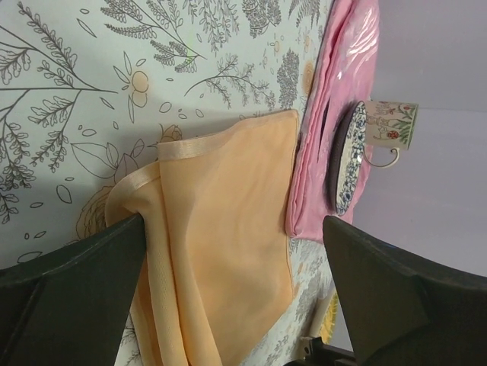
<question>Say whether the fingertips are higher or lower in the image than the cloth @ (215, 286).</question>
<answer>higher</answer>
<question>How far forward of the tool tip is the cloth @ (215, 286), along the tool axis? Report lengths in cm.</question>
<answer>1 centimeter</answer>
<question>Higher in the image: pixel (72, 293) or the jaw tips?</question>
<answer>the jaw tips</answer>
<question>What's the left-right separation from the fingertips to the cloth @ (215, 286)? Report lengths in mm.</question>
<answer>left: 17 millimeters</answer>
